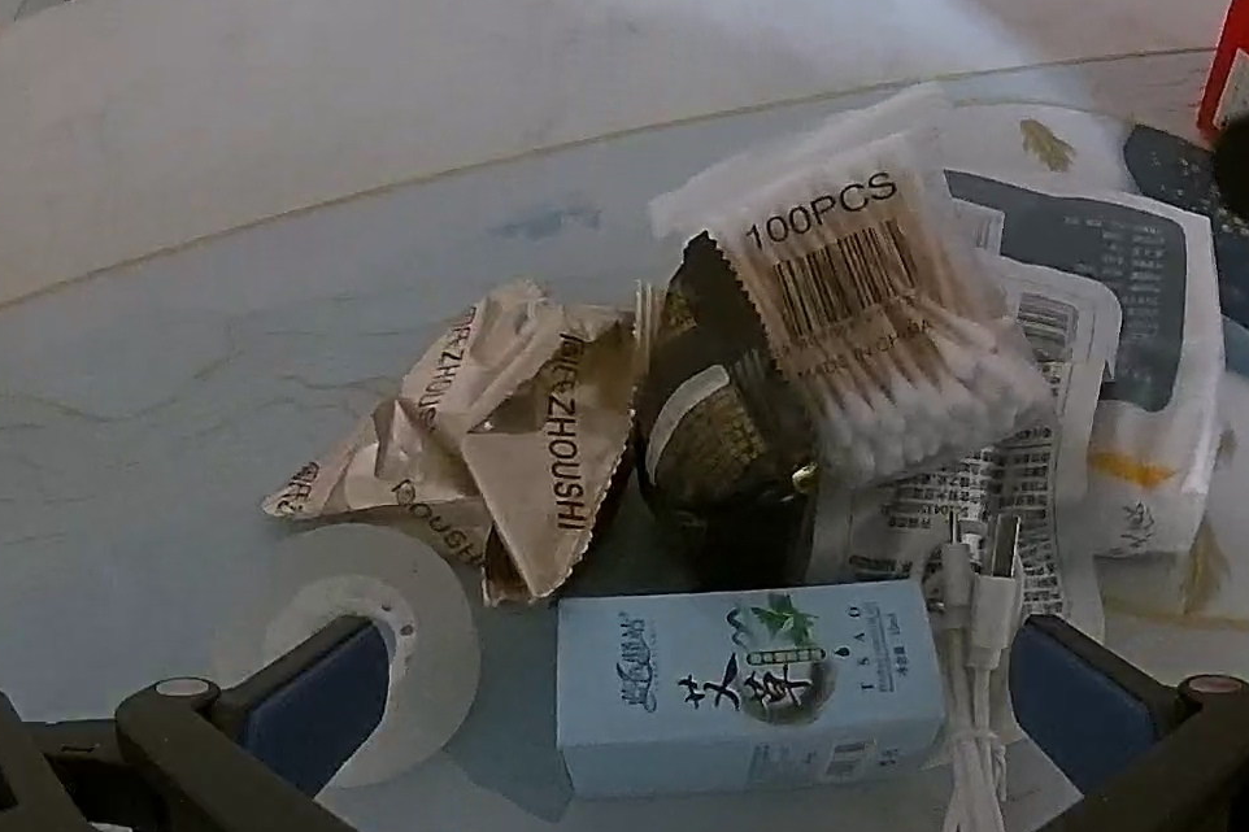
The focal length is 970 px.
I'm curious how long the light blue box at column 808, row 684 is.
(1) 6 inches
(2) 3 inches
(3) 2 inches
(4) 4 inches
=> 2
